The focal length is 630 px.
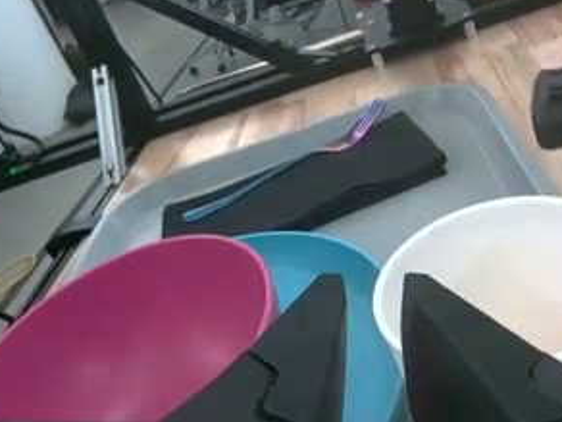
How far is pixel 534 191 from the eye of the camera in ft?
1.204

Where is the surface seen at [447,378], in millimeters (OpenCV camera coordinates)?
(21, 21, 79)

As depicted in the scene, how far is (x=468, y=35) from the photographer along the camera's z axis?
2.260 ft

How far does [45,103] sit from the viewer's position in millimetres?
3751

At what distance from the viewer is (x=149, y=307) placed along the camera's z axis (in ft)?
1.108

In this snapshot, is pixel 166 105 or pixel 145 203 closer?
pixel 145 203

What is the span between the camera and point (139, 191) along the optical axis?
589 mm

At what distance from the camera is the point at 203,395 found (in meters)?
0.065

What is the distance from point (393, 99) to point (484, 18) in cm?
22.7

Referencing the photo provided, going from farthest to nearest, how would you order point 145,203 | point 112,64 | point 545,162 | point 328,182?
point 112,64 > point 145,203 > point 328,182 > point 545,162

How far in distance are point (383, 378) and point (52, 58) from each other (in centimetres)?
378.2

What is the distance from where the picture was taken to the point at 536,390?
0.212 ft

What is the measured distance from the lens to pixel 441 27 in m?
0.690

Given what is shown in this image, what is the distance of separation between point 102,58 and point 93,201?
185 mm

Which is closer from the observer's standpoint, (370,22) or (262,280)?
(262,280)

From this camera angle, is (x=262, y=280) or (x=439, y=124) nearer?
(x=262, y=280)

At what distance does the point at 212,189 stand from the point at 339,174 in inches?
5.15

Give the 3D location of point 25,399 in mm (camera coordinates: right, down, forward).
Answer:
(-119, 88, 300)

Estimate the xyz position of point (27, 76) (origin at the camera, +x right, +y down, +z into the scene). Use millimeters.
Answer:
(-1474, -789, 3679)

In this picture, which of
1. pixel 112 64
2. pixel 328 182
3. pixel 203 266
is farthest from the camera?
pixel 112 64

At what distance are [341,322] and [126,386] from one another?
27.2 cm

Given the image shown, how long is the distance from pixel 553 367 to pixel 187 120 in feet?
2.433

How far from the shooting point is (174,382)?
33.1 centimetres
